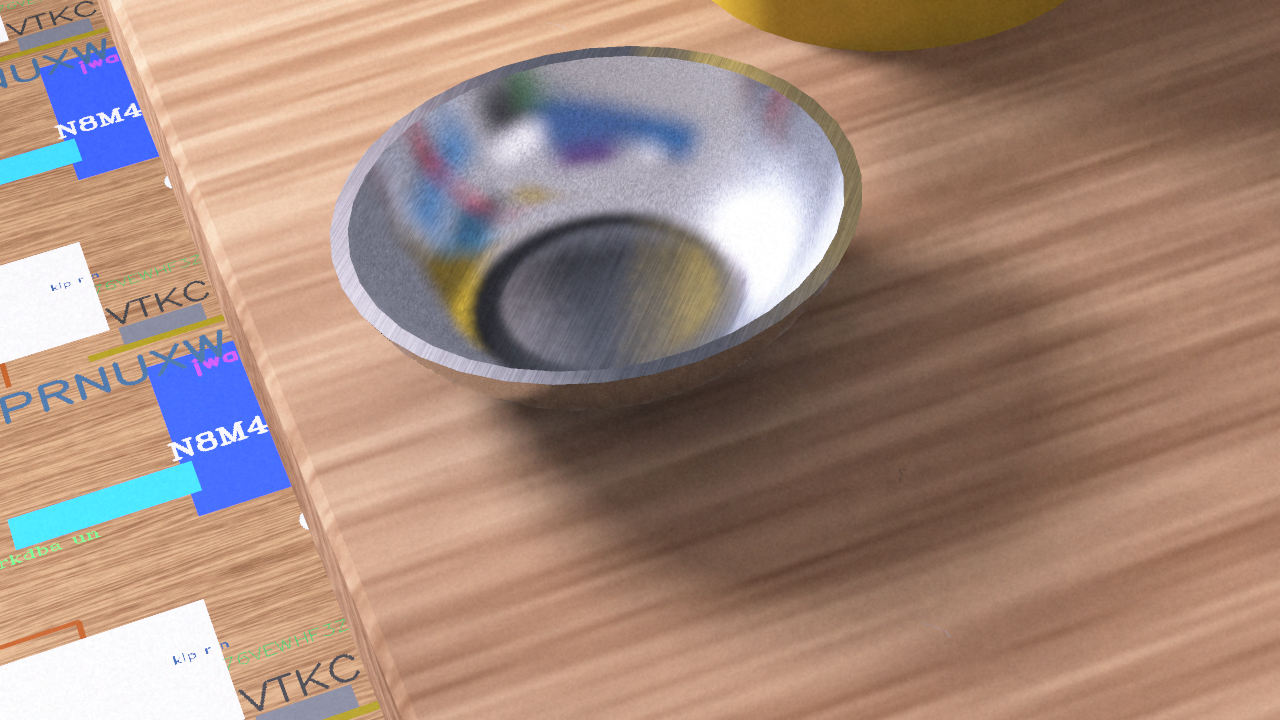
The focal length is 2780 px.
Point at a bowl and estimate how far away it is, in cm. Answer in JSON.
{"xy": [597, 224], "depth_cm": 48.9}
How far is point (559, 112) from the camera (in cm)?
49.3
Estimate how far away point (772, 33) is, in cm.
53.3
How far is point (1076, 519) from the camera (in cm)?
42.9
